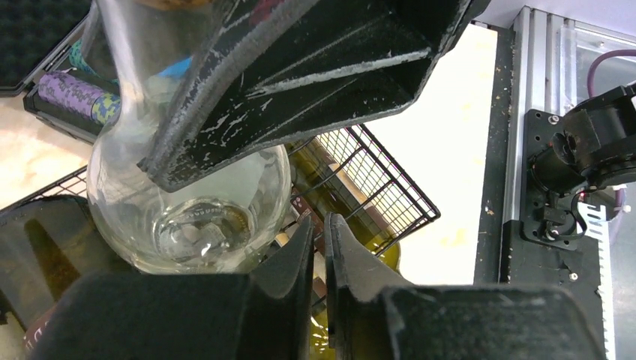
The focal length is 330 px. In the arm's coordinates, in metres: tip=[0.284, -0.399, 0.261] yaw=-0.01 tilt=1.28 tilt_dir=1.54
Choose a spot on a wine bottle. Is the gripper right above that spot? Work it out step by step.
Wine bottle: at (54, 247)
Where the gripper would land: (311, 280)
Error right in the picture ≈ -0.161 m
Error up in the picture ≈ -0.003 m
Picture right, in the arm's axes = (cos(yaw), sin(yaw)) = (cos(-0.01), sin(-0.01)) = (1.000, -0.010)
Picture up, in the arm's axes = (-sin(yaw), cos(yaw)) = (0.010, 1.000)
Move = error right × picture right + error up × picture up = -0.161 × (1.000, -0.010) + (-0.003) × (0.010, 1.000) = (-0.161, -0.001) m
Goal = tip + move = (0.284, -0.399) + (-0.161, -0.001) = (0.123, -0.400) m
Distance to move = √((-0.161)² + (-0.001)²) = 0.161 m
Lined up (within 0.02 m)? 0.161 ≥ 0.02, so no
